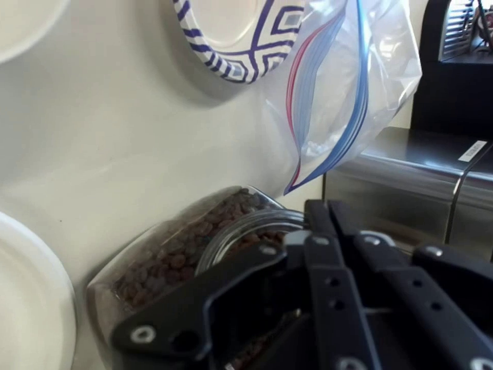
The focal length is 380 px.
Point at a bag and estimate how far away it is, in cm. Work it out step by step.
Location: (339, 88)
Opposite edges: (264, 103), (421, 72)
Apparent span = √((421 − 264)² + (103 − 72)²) = 160 px
Physical span ≈ 16.3 cm
Depth = focal length × physical span / apparent span = 380 × 16.3 / 160 = 38.7 cm
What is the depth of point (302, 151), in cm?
36.9
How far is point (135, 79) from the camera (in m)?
0.273
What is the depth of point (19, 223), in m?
0.220
